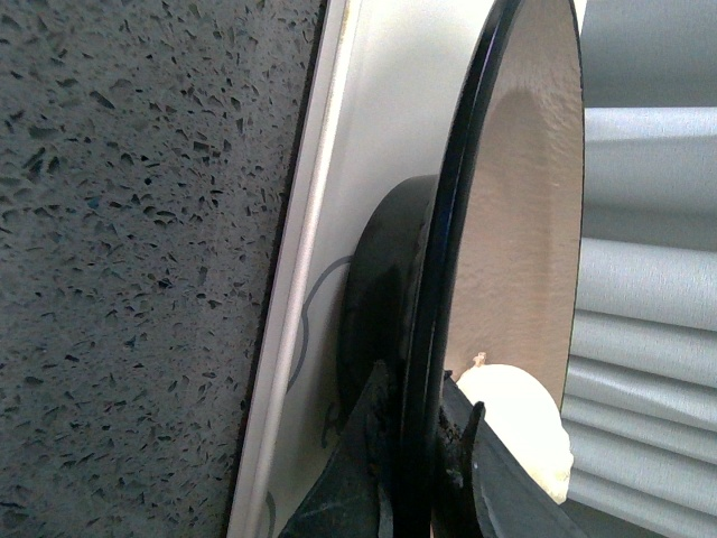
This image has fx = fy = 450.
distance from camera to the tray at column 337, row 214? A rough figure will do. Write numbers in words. five inches
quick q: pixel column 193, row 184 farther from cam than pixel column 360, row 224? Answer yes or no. no
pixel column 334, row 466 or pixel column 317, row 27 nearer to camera pixel column 334, row 466
